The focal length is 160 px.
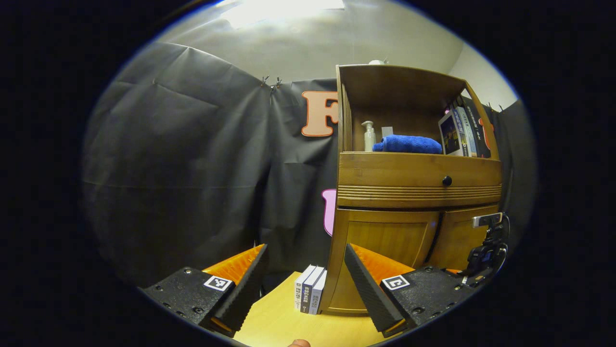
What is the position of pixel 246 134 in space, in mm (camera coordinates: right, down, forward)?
(-274, -203, 631)

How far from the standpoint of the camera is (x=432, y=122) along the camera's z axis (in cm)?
55.0

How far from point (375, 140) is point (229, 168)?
0.589 metres

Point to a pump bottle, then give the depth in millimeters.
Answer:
(369, 136), 563 millimeters

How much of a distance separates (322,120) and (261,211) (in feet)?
2.074

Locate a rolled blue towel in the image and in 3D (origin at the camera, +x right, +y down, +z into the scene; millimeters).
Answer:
(409, 145), at (262, -86, 330)

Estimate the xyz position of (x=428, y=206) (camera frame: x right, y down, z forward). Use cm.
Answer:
(28.7, 8.6, 27.9)

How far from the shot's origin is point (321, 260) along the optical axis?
0.761 metres

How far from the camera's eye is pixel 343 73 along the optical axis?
1.578 ft

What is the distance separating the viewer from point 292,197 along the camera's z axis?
0.765 metres

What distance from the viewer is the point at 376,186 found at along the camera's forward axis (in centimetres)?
33.4

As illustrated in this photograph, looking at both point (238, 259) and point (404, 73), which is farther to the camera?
point (404, 73)

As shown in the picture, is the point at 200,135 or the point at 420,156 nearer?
the point at 420,156

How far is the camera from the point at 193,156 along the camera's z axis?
1.308ft

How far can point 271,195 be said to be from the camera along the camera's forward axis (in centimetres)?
74.0

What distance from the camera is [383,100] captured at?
1.999ft

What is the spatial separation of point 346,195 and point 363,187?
0.047m

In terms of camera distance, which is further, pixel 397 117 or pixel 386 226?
pixel 397 117

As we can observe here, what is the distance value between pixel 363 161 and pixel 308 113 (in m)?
0.596

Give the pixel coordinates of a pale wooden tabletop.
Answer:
(279,323)
